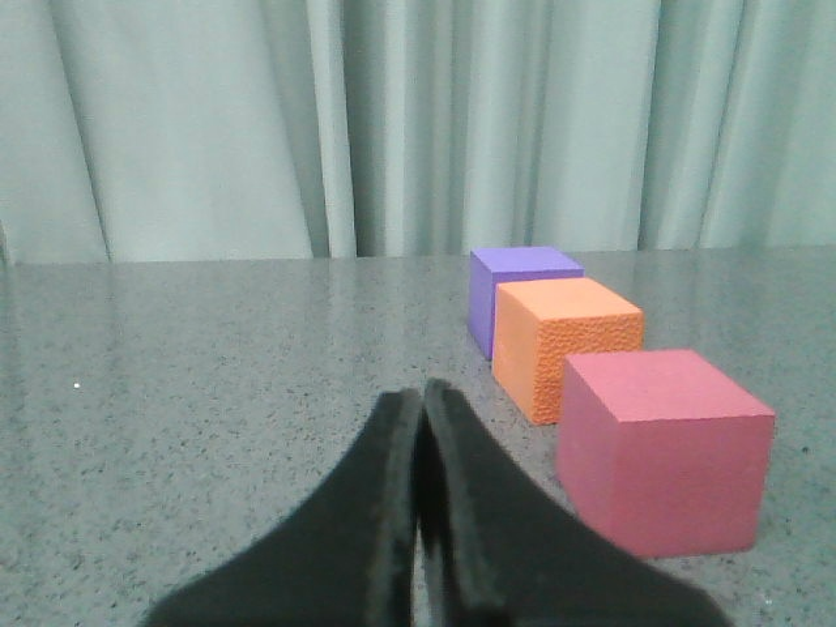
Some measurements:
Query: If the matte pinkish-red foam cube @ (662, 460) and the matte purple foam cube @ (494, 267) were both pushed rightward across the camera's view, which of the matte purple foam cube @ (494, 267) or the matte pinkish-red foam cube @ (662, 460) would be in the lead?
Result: the matte pinkish-red foam cube
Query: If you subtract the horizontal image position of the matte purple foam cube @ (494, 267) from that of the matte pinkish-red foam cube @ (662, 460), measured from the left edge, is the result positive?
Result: yes
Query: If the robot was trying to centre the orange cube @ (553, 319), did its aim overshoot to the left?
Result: yes
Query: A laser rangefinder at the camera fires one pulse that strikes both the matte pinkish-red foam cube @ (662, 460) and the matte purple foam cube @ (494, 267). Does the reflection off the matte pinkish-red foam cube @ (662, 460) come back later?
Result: no
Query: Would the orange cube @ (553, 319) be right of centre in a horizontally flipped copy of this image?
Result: no
